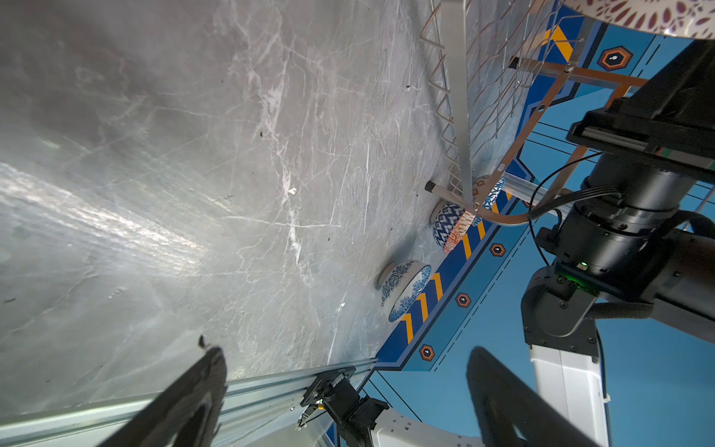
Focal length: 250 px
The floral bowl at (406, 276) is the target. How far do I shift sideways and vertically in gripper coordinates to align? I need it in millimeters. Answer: You'd move 99 mm to the right and 177 mm down.
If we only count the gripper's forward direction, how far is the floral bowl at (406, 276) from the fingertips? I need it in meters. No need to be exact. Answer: Around 0.27 m to go.
